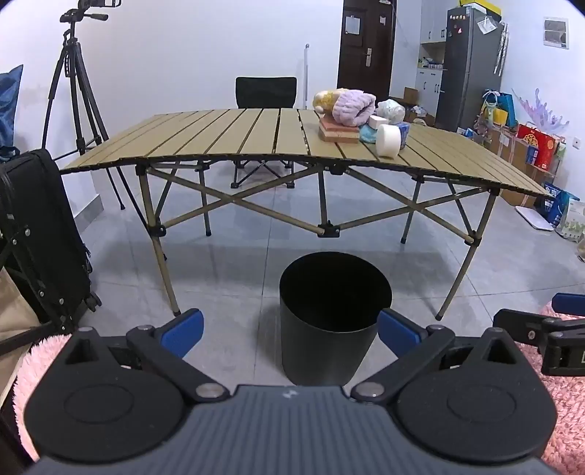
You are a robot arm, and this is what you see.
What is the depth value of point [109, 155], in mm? The distance between the lens and point [109, 155] is 460 millimetres.
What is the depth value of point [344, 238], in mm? The distance between the lens and point [344, 238] is 1112 millimetres.
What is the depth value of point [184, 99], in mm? The distance between the lens and point [184, 99] is 1807 millimetres.
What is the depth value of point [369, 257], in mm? The distance between the lens and point [369, 257] is 1022 millimetres.
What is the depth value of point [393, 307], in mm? The distance between the lens and point [393, 307] is 817 millimetres.
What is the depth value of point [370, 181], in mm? The distance between the lens and point [370, 181] is 511 millimetres.
